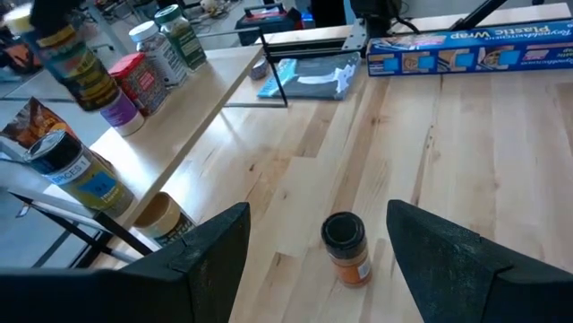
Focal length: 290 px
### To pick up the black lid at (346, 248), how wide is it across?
The black lid at (346, 248): about 4.3 centimetres.

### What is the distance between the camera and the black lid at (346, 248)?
It's 28.4 centimetres away.

